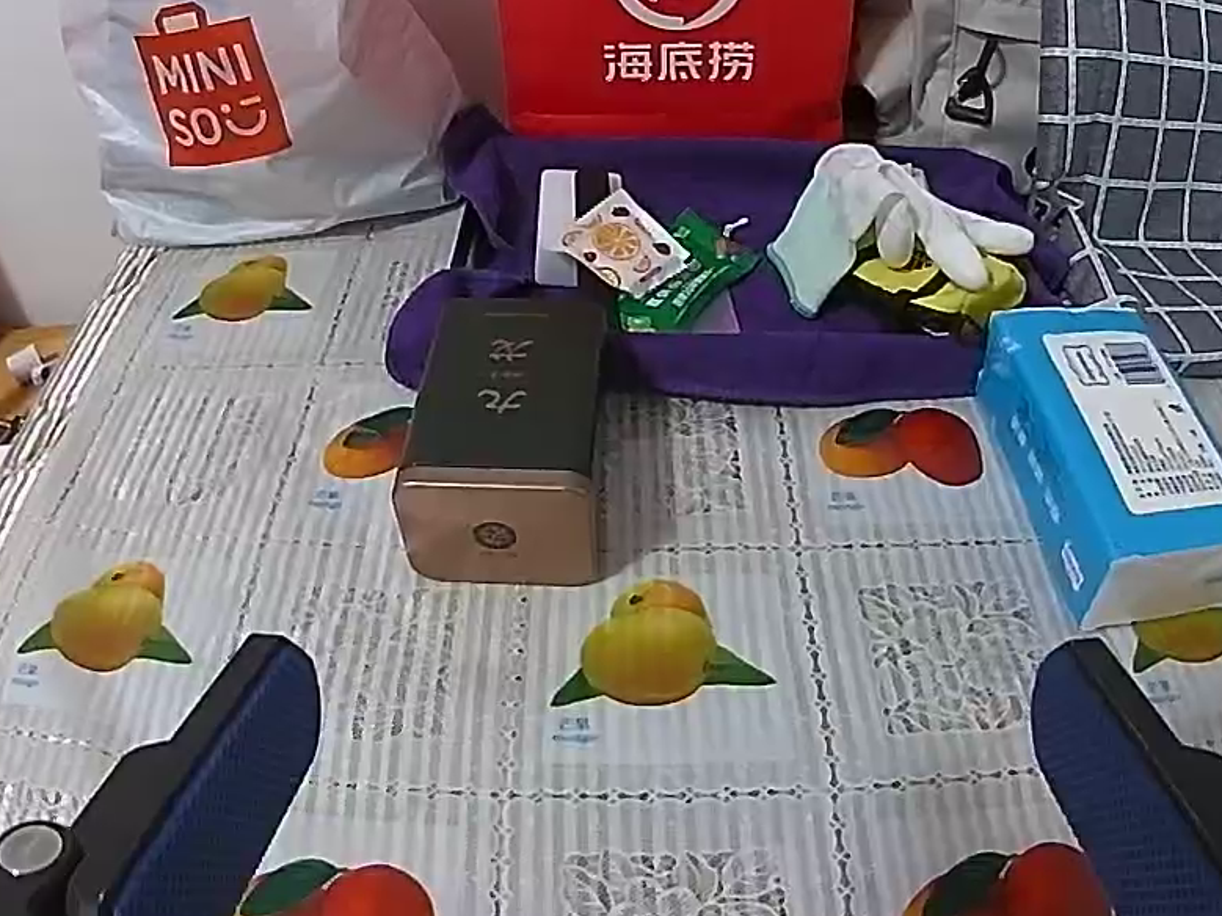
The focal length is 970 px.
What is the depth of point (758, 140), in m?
0.627
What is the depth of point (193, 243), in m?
0.586
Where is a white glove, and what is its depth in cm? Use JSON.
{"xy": [819, 245], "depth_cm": 54.0}
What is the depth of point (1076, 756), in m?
0.098
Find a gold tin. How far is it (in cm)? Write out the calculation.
Position in the image: (505, 441)
Opposite edges: (410, 433), (596, 438)
Size in the image = √((596 - 410)² + (438 - 433)²) = 186 px
Physical size ≈ 7.7 cm
Distance from the camera = focal length × physical size / size in the image = 970 × 7.7 / 186 = 40.2 cm
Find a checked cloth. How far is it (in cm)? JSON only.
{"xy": [1196, 112], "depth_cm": 57.0}
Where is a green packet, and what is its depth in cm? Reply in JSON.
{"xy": [686, 292], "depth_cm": 53.1}
